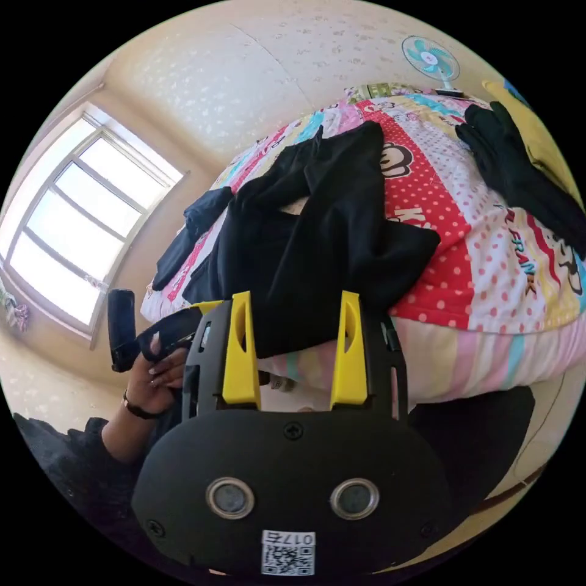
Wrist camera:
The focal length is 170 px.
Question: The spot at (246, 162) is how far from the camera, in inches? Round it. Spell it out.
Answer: thirty-eight inches

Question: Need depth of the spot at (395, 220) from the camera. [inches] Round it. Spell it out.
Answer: eight inches

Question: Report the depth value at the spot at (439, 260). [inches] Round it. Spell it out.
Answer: six inches

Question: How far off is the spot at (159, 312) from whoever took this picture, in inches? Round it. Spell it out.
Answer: twenty-three inches

